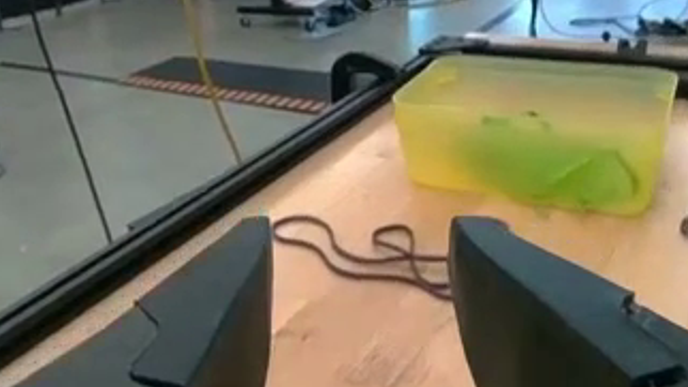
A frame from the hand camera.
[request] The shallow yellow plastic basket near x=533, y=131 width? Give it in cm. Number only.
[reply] 17.5
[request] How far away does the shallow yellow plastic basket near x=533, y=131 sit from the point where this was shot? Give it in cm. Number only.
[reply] 46.2
